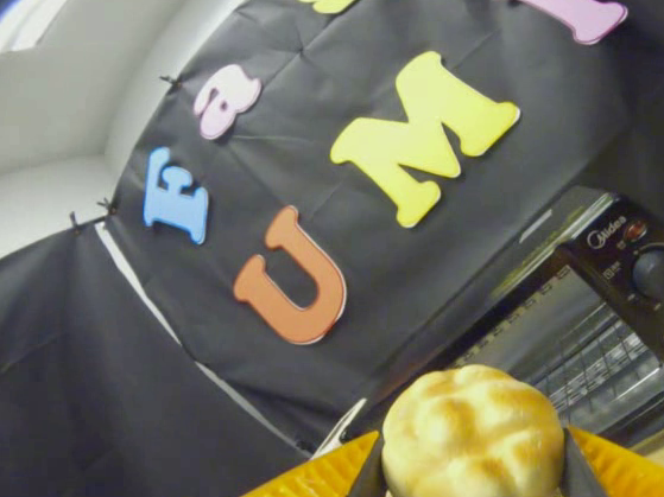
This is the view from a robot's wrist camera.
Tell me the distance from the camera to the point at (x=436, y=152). Approximately 73.5 cm.
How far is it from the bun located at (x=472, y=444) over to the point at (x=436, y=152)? That's roughly 71.8 cm.
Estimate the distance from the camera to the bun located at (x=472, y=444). Somewhere near 10.2 cm.
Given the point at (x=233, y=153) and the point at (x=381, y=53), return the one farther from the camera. Farther: the point at (x=233, y=153)
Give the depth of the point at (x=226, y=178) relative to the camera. It's roughly 102.1 cm from the lens.
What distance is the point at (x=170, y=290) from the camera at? The camera is 117.7 cm from the point at (x=170, y=290).
